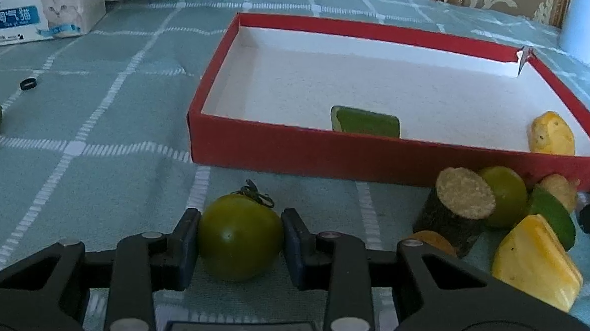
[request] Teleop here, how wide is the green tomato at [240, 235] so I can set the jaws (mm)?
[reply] About 32 mm across.
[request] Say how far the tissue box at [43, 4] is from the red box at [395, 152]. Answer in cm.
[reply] About 38.2 cm apart.
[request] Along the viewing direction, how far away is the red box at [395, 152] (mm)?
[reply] Roughly 189 mm from the viewpoint.
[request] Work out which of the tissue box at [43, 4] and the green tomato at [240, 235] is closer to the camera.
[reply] The closer one is the green tomato.
